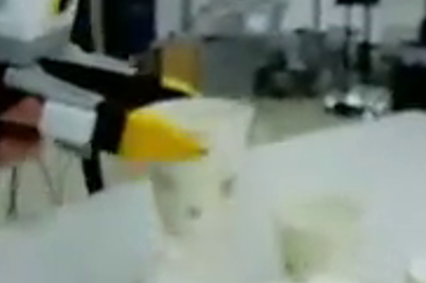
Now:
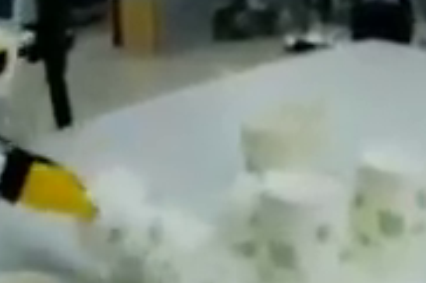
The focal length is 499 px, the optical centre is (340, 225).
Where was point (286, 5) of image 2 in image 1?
[326, 66]
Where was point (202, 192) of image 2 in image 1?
[234, 282]
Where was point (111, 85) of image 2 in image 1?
hidden
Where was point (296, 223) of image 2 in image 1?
out of view
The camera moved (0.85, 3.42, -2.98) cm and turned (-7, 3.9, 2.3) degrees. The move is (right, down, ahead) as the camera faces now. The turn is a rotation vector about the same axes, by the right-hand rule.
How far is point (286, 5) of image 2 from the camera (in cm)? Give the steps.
Same point in image 1: (326, 66)
Lens distortion: too large to triangulate
Estimated depth ≈ 510.9 cm
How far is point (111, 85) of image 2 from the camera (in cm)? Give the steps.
Same point in image 1: hidden, so can't triangulate
Estimated depth ≈ 382.8 cm
